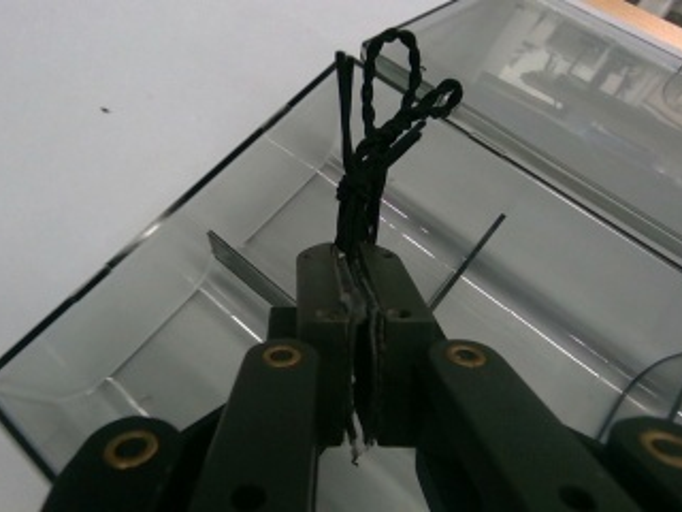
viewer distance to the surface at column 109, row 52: 7.2 inches.
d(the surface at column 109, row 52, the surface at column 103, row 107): 1.1 inches.
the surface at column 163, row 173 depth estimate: 6.4 inches.
